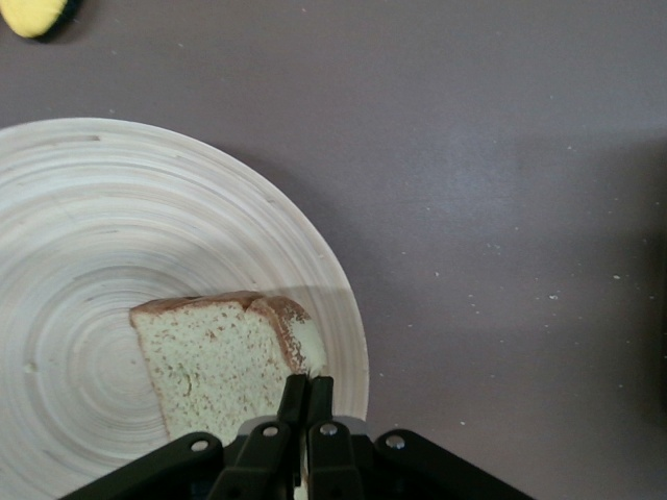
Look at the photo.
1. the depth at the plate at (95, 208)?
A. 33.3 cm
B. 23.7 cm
B. 23.7 cm
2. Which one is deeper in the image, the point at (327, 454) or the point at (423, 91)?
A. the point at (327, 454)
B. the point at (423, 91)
B. the point at (423, 91)
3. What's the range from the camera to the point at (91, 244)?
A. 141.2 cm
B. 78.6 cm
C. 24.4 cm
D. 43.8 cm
C. 24.4 cm
